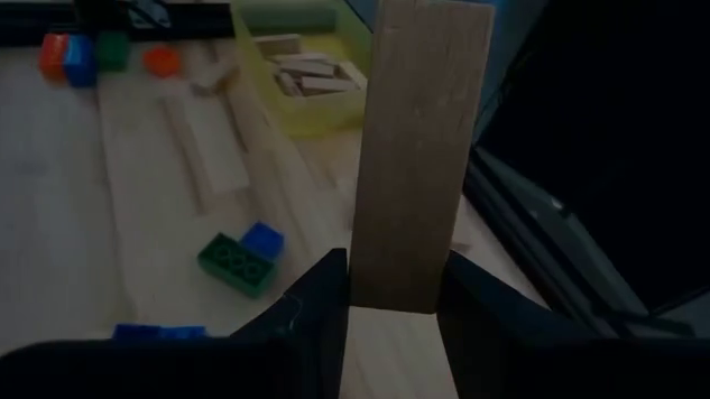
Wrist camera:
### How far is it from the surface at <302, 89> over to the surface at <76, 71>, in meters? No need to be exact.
That's roughly 0.27 m.

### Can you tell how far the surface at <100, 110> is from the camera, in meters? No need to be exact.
The camera is 0.44 m from the surface at <100, 110>.

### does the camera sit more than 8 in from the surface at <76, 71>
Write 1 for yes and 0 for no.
1

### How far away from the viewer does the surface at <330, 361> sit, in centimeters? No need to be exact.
That's 7 cm.

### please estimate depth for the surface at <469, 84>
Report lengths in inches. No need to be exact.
I'd say 3 in.

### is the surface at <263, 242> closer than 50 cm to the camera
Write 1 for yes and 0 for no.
1

